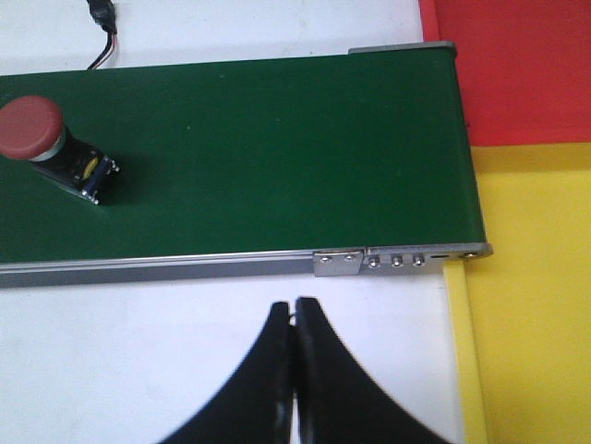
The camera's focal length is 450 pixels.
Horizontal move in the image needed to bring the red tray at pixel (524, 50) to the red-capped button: left.
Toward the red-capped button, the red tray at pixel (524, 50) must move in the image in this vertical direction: down.
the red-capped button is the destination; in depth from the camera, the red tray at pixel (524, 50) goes closer
